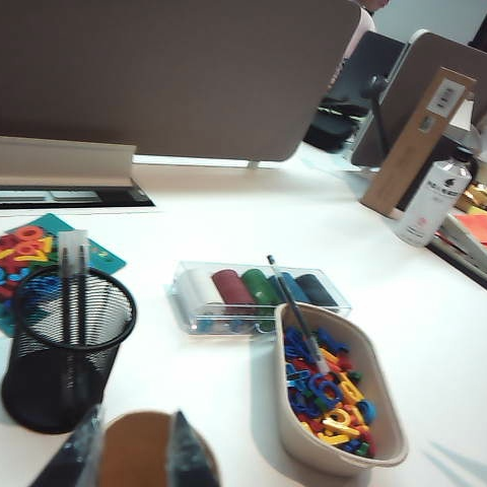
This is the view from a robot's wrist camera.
what length is the pen container @ (x=74, y=322)
Reply in plain English.
Answer:
That's around 0.121 m.
How much is the width of the pen container @ (x=74, y=322)? Reply in plain English.
Answer:
Around 0.075 m across.
For this image, determine the depth of the pen container @ (x=74, y=322). Reply in plain English.
Answer:
I'd estimate 0.362 m.
